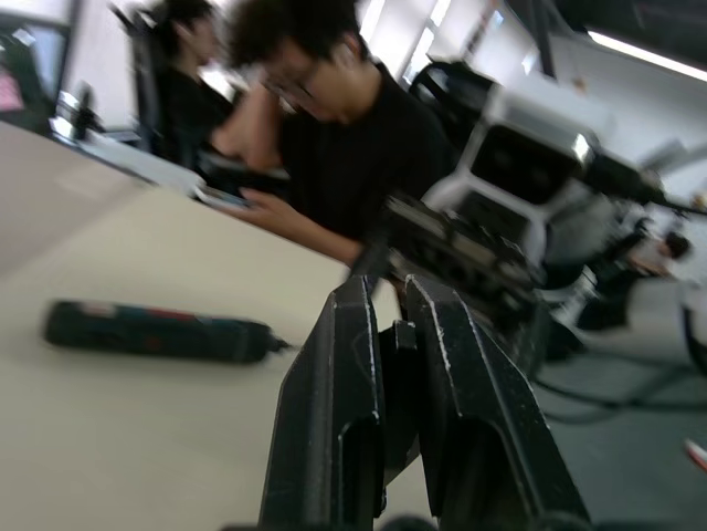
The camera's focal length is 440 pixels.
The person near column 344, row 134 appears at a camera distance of 90.8 cm.
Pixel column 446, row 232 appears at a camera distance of 17.7 cm.
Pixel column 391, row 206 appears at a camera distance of 18.5 cm.
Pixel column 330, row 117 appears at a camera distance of 89.4 cm.
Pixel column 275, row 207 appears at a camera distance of 85.2 cm.
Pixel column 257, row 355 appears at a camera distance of 36.5 cm.
